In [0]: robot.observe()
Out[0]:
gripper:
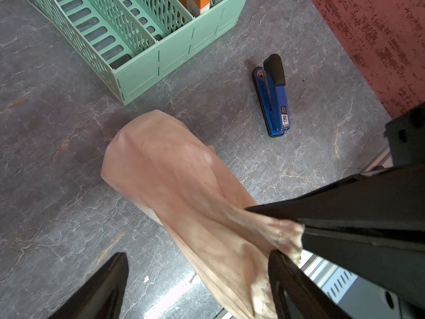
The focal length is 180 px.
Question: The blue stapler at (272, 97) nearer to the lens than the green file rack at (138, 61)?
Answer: No

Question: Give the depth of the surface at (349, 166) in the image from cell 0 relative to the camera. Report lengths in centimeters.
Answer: Approx. 45 centimetres

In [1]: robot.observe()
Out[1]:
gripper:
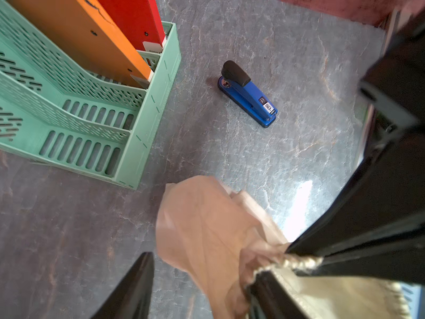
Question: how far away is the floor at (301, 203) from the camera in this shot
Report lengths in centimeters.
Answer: Approx. 36 centimetres

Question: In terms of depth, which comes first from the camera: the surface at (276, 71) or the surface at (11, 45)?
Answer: The surface at (11, 45)

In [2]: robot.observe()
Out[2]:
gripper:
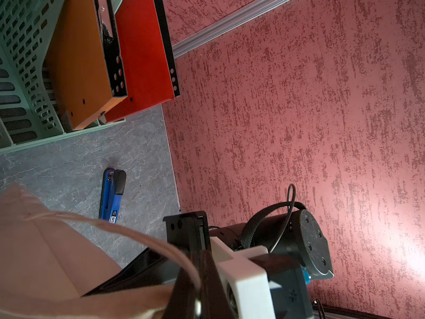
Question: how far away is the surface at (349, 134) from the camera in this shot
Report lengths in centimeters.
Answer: Approx. 59 centimetres

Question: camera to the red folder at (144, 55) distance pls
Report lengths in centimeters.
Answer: Approx. 32 centimetres

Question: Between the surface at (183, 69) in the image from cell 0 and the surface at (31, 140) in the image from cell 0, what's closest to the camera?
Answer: The surface at (31, 140) in the image from cell 0

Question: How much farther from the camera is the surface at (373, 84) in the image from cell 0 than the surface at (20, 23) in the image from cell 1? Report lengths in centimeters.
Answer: 36 centimetres

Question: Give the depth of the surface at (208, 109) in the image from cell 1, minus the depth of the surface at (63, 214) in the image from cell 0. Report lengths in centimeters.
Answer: 16 centimetres

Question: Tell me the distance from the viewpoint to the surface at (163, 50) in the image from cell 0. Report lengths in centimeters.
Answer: Approx. 29 centimetres

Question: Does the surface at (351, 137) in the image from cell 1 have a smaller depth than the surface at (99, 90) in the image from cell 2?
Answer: No

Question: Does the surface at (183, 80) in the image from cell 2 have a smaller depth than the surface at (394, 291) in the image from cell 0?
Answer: No

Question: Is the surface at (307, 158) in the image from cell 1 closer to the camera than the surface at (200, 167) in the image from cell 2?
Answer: Yes

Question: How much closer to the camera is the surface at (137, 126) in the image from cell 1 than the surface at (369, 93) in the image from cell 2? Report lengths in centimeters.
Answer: 25 centimetres

